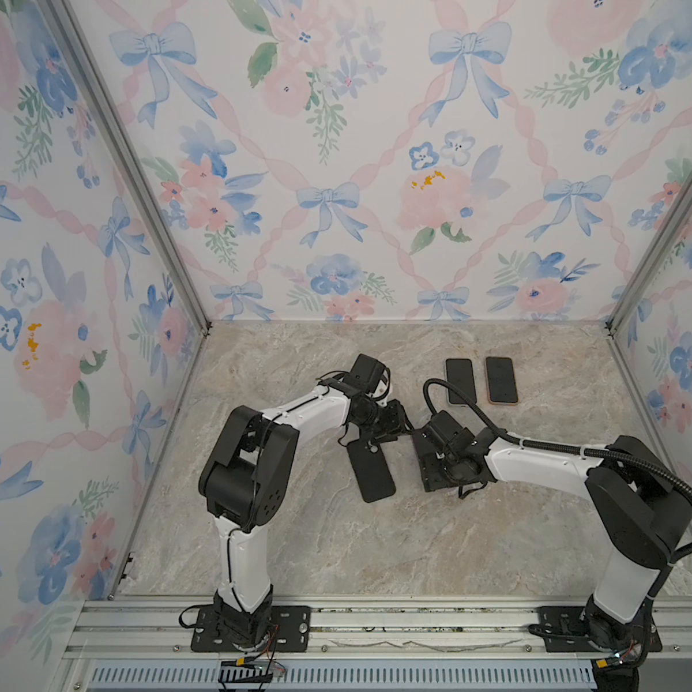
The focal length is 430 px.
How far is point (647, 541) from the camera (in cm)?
47.2
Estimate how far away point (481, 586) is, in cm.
80.7
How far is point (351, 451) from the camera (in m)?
0.992
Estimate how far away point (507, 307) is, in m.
1.236
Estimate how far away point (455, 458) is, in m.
0.753
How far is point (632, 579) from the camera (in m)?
0.564
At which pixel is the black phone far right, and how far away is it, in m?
(501, 388), 1.086 m
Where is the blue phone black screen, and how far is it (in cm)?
(461, 379), 110.3 cm
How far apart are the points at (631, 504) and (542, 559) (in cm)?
42.3
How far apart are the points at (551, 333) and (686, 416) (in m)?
0.381
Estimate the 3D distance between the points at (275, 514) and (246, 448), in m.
0.096
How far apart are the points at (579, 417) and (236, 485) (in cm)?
83.1
